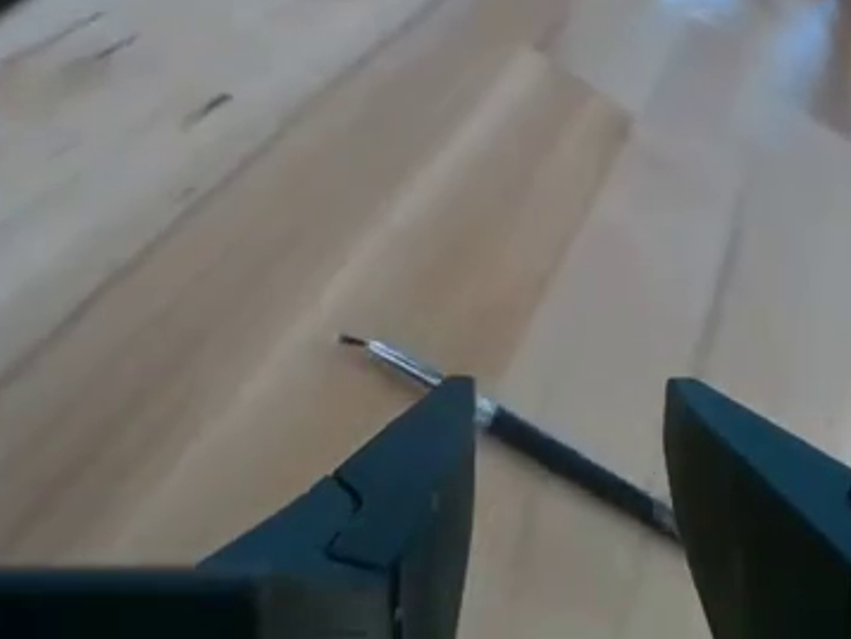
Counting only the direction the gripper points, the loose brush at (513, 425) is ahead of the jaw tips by 5.1 cm.
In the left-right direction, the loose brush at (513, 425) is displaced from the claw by 0.9 cm left.
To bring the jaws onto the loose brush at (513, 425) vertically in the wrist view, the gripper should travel 3.2 cm down.
